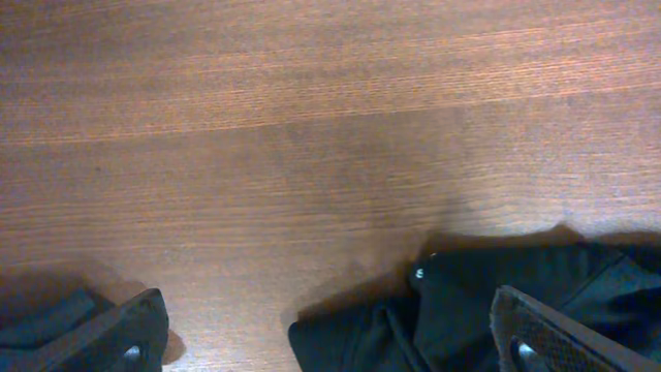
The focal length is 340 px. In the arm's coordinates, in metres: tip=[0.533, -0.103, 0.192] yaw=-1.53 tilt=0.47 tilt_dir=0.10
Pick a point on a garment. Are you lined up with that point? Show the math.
Garment: pixel (420, 332)
Spot straight below the gripper: (337, 228)
Gap right in the picture ≈ 0.063 m
Gap up in the picture ≈ -0.073 m
Picture right, in the arm's axes = (cos(yaw), sin(yaw)) = (cos(-1.53), sin(-1.53)) = (0.041, -0.999)
Picture up, in the arm's axes = (-sin(yaw), cos(yaw)) = (0.999, 0.041)
Move = gap right × picture right + gap up × picture up = 0.063 × (0.041, -0.999) + (-0.073) × (0.999, 0.041) = (-0.070, -0.066) m
New position = tip + move = (0.533, -0.103) + (-0.070, -0.066) = (0.463, -0.169) m
Length of the move = √((-0.070)² + (-0.066)²) = 0.096 m
Lined up (within 0.02 m)? 0.096 ≥ 0.02, so no
